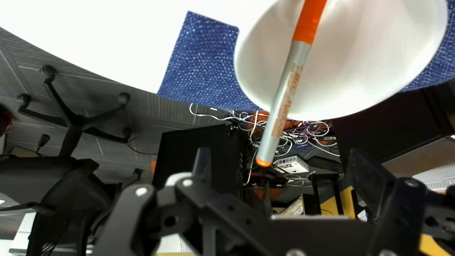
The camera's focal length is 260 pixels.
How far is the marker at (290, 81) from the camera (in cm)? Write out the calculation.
Physical size ≈ 1.1 cm
Opposite edges: (280, 78), (298, 84)
Apparent size = sqrt((298 - 280)^2 + (84 - 78)^2) = 19 px
Depth = focal length * physical size / apparent size = 260 * 1.1 / 19 = 15.1 cm
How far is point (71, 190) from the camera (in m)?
1.111
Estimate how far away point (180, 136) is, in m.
1.707
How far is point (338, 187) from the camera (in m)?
2.228
